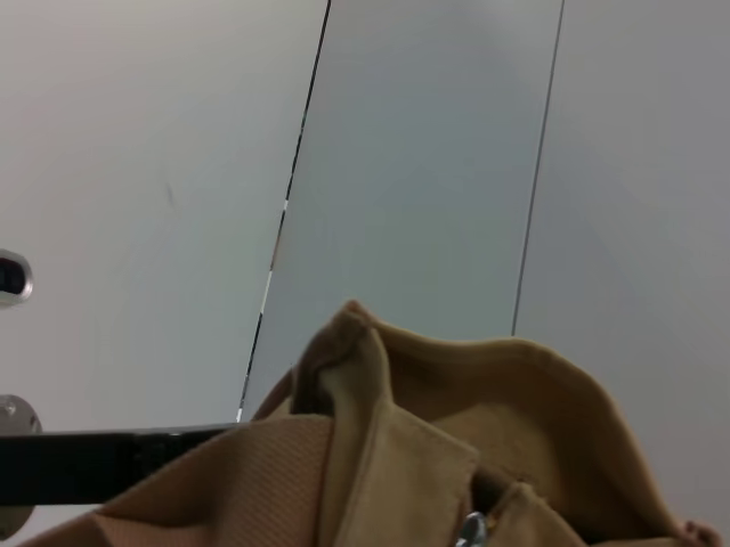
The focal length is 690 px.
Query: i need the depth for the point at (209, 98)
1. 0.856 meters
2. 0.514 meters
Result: 1
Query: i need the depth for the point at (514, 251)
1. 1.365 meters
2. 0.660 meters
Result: 2
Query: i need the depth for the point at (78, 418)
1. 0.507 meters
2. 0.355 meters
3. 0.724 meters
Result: 3
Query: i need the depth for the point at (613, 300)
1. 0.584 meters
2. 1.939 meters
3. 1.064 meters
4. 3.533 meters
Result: 1
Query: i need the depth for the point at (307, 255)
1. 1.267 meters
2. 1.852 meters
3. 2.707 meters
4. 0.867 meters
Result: 4
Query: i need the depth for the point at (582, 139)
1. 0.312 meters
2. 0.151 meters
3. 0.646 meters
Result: 3
